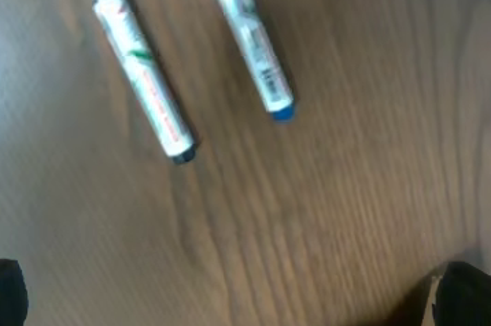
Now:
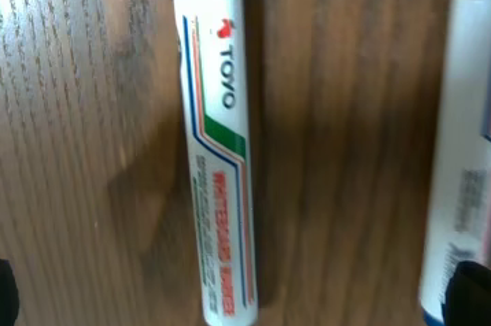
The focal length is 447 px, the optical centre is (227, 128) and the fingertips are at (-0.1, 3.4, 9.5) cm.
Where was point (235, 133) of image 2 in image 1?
[142, 51]
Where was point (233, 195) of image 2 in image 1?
[154, 79]
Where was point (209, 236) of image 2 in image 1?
[150, 105]
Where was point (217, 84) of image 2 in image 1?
[126, 34]
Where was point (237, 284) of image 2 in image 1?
[174, 123]
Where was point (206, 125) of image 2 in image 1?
[128, 53]
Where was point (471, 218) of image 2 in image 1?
[259, 53]
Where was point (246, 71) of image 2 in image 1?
[138, 24]
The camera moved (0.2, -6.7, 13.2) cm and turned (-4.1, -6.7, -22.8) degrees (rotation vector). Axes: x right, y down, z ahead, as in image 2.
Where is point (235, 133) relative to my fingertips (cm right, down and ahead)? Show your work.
Same point in image 1: (142, 51)
Lens distortion: small
Without the rotation = (142, 51) rotated by (4.1, 6.7, 22.8) degrees = (236, 2)
Parallax in y = 2 - 133 = -131 px
Pixels from centre = 2 - 128 = -126 px
Depth = (focal length × move down - pixels from centre × move ahead) / parallax = (447 × (-6.7) - (-126) × 13.2) / (-131) = (-2994.9 - (-1663.2)) / (-131) = -1331.7 / (-131) = 10.2 cm
Right of the camera = (x - centre x) × depth / focal length = (235 - 227) × 10.2 / 447 = 0.2 cm
Down from the camera = (y - centre y) × depth / focal length = (133 - 128) × 10.2 / 447 = 0.1 cm
From the fingertips = (right, down, depth) - fingertips = (0.2, 0.1, 10.2) - (-0.1, 3.4, 9.5) = (0.3, -3.3, 0.7) cm
Between the fingers? no
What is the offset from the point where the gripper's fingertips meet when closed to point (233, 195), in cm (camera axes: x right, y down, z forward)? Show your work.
Same point in image 1: (154, 79)
Lens distortion: small
Without the rotation = (154, 79) rotated by (4.1, 6.7, 22.8) degrees = (236, 33)
Parallax in y = 33 - 195 = -162 px
Pixels from centre = 33 - 128 = -95 px
Depth = (focal length × move down - pixels from centre × move ahead) / parallax = (447 × (-6.7) - (-95) × 13.2) / (-162) = (-2994.9 - (-1254)) / (-162) = -1740.9 / (-162) = 10.7 cm
Right of the camera = (x - centre x) × depth / focal length = (233 - 227) × 10.7 / 447 = 0.1 cm
Down from the camera = (y - centre y) × depth / focal length = (195 - 128) × 10.7 / 447 = 1.6 cm
From the fingertips = (right, down, depth) - fingertips = (0.1, 1.6, 10.7) - (-0.1, 3.4, 9.5) = (0.2, -1.8, 1.2) cm
Between the fingers? no
